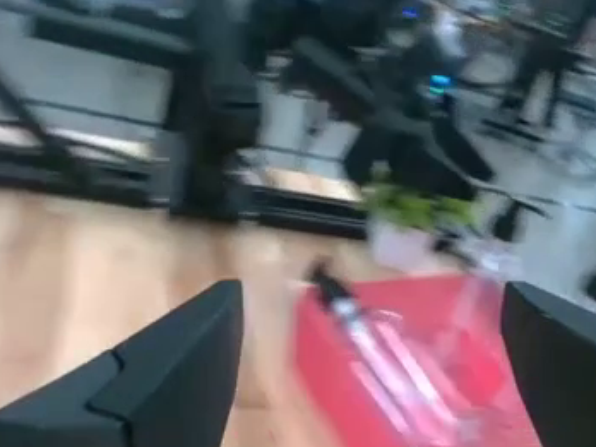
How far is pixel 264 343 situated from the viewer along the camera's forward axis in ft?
1.791

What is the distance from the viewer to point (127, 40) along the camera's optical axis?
1.073 metres

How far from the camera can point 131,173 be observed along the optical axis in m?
0.701

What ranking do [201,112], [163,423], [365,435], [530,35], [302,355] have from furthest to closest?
[530,35]
[201,112]
[302,355]
[365,435]
[163,423]

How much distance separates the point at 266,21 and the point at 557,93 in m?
5.192

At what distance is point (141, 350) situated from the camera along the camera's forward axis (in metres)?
0.076

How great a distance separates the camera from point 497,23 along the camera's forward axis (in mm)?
4869

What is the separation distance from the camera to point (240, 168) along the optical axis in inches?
28.29

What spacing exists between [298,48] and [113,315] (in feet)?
0.958

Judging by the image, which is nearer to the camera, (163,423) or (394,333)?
(163,423)

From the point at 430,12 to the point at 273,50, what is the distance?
142 mm

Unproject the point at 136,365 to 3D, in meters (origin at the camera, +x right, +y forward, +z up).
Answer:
(-0.020, 0.072, -0.018)

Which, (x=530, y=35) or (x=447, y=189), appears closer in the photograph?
(x=447, y=189)

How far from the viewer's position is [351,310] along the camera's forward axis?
0.488 metres

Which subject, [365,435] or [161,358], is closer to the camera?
[161,358]

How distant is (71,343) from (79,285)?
0.077 metres

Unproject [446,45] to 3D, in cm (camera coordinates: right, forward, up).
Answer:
(12.0, 44.1, 14.4)

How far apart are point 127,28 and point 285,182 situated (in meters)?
0.505

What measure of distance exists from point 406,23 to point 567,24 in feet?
16.885

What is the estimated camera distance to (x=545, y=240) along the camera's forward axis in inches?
130.73

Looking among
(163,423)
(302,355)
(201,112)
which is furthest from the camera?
(201,112)

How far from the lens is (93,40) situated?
3.528ft

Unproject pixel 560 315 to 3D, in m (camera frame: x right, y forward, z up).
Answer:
(0.042, 0.087, -0.015)
